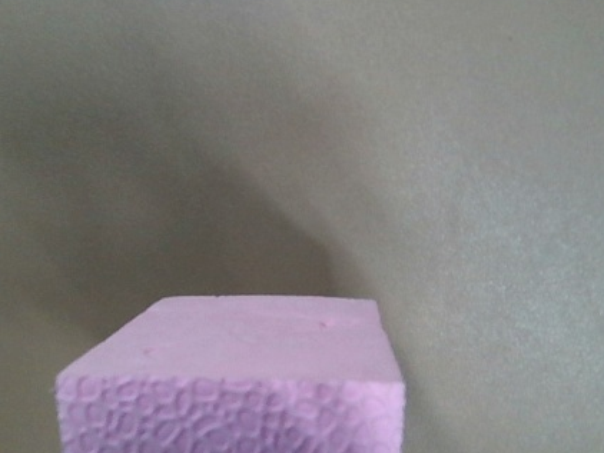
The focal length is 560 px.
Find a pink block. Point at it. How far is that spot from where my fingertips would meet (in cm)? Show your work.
Where the fingertips would meet: pixel (263, 436), depth ~ 16.4 cm
Pink block: pixel (234, 425), depth ~ 9.9 cm
Forward = object depth - fingertip depth = 9.9 - 16.4 = -6.5 cm
Right of the fingertips ~ -0.1 cm
Down from the fingertips ~ -2.6 cm
Total distance = sqrt(forward**2 + right**2 + down**2) = sqrt((-6.5)**2 + (-0.1)**2 + (-2.6)**2) = 7.0 cm
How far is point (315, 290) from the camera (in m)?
0.198
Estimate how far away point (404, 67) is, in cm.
18.5
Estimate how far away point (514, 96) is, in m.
0.183
